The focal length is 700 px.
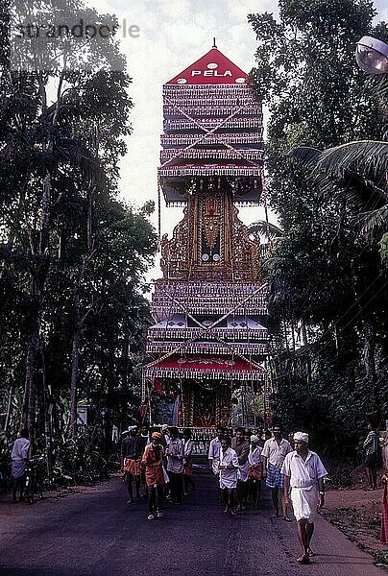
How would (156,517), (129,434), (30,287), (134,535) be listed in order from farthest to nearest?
(30,287), (129,434), (156,517), (134,535)

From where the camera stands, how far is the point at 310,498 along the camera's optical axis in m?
8.30

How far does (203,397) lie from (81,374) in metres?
6.75

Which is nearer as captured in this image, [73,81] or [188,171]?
[73,81]

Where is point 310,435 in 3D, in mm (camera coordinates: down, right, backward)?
(5036, 3987, -24031)

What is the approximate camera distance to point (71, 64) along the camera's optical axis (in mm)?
20547

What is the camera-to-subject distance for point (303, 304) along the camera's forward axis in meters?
25.4

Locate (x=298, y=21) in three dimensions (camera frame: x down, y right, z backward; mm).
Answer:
(-9460, 3699, -24969)

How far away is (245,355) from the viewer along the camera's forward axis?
26672 millimetres

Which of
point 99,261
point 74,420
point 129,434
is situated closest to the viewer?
point 129,434

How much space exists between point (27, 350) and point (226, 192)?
46.8 ft

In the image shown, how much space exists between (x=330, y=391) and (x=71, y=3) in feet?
47.5

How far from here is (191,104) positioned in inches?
1182

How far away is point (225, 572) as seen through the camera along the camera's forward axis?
7.47 metres

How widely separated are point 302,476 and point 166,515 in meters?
4.70

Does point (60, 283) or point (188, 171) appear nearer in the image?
point (60, 283)

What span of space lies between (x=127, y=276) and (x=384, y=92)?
17.8 m

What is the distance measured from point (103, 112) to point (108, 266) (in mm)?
8052

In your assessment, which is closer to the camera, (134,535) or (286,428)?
(134,535)

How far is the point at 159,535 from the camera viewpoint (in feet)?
32.6

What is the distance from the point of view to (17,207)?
1808 centimetres

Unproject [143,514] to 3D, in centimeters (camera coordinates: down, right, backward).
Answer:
(400, -89, -1245)

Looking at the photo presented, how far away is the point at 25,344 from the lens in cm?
1769
